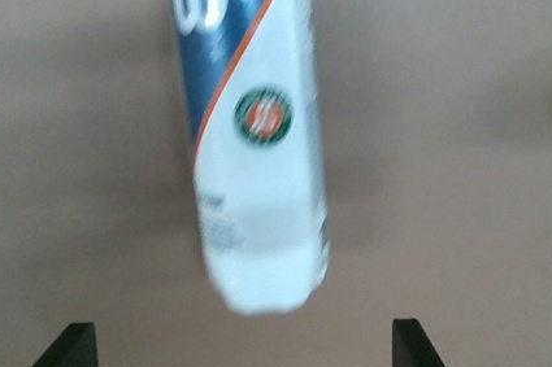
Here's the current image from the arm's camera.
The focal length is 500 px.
approach-axis distance from the gripper tips to the can at (x=250, y=110): 100 millimetres.
Wrist image vertical direction from the gripper's centerline for the can at (x=250, y=110): Up.
